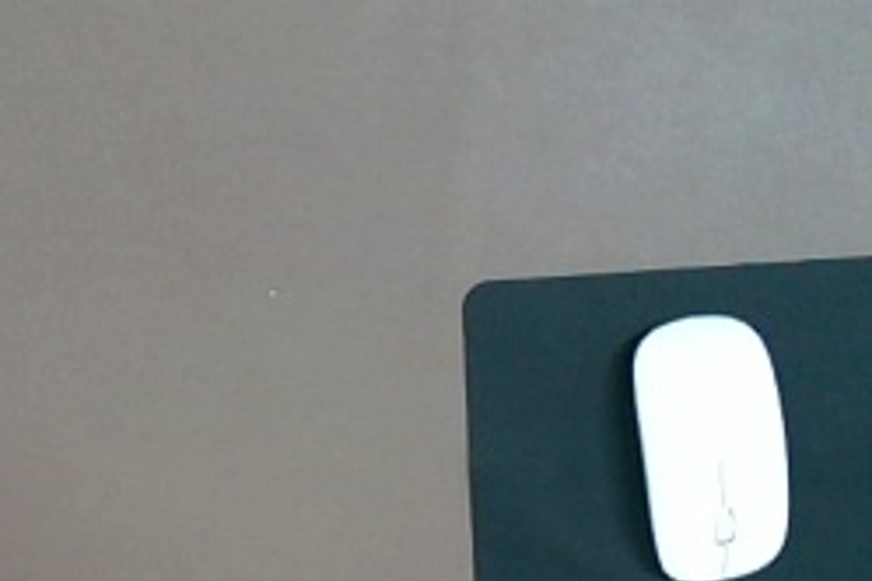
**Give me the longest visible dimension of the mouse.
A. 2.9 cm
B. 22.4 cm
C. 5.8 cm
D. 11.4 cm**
D. 11.4 cm

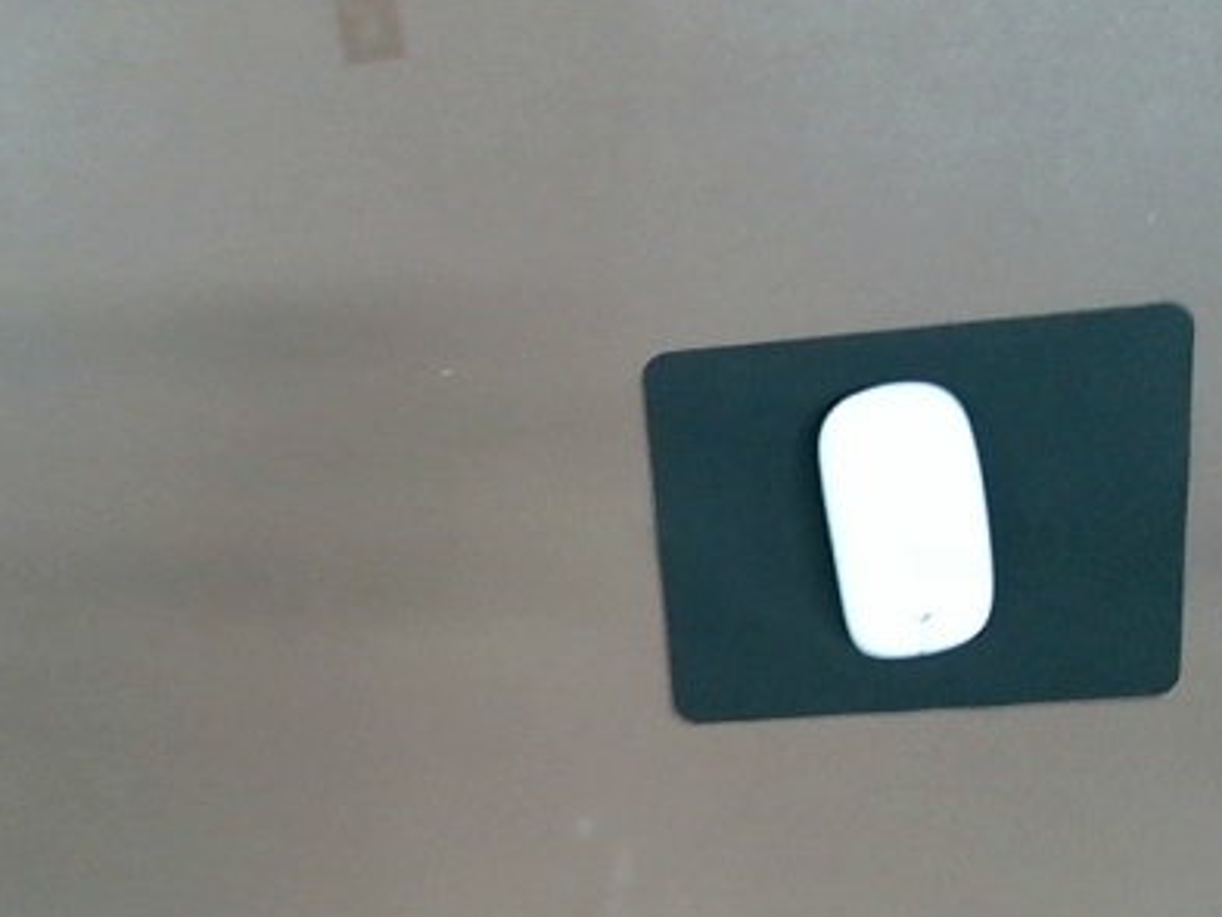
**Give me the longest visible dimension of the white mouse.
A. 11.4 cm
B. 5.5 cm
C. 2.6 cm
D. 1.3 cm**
A. 11.4 cm

